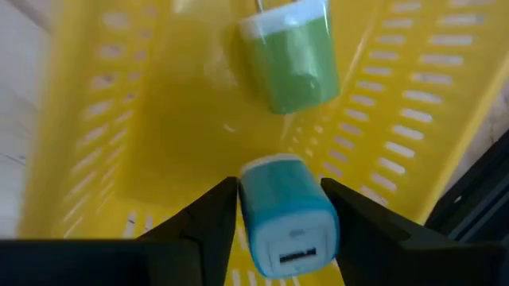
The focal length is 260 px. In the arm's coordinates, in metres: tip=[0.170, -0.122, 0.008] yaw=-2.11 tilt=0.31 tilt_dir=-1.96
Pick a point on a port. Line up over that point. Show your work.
Port: at (289, 257)
Going straight down, the gripper lands at: (279, 187)
Gap right in the picture ≈ -0.009 m (as if seen from straight overhead; perspective puts the point's pixel right of the landing spot)
Gap up in the picture ≈ -0.006 m
Picture right, in the arm's axes = (cos(yaw), sin(yaw)) = (cos(-2.11), sin(-2.11)) = (-0.513, -0.858)
Picture up, in the arm's axes = (-sin(yaw), cos(yaw)) = (0.858, -0.513)
Move = gap right × picture right + gap up × picture up = -0.009 × (-0.513, -0.858) + (-0.006) × (0.858, -0.513) = (-0.001, 0.011) m
Goal = tip + move = (0.170, -0.122) + (-0.001, 0.011) = (0.169, -0.111) m
Distance to move = √((-0.001)² + 0.011²) = 0.011 m
Already lined up (within 0.02 m)? 0.011 < 0.02, so yes
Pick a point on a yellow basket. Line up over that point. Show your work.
Yellow basket: at (157, 120)
Going straight down, the gripper lands at: (279, 187)
Gap right in the picture ≈ -0.046 m
Gap up in the picture ≈ 0.028 m
Picture right, in the arm's axes = (cos(yaw), sin(yaw)) = (cos(-2.11), sin(-2.11)) = (-0.513, -0.858)
Picture up, in the arm's axes = (-sin(yaw), cos(yaw)) = (0.858, -0.513)
Move = gap right × picture right + gap up × picture up = -0.046 × (-0.513, -0.858) + 0.028 × (0.858, -0.513) = (0.048, 0.025) m
Goal = tip + move = (0.170, -0.122) + (0.048, 0.025) = (0.218, -0.097) m
Distance to move = √(0.048² + 0.025²) = 0.054 m
Already lined up (within 0.02 m)? 0.054 ≥ 0.02, so no
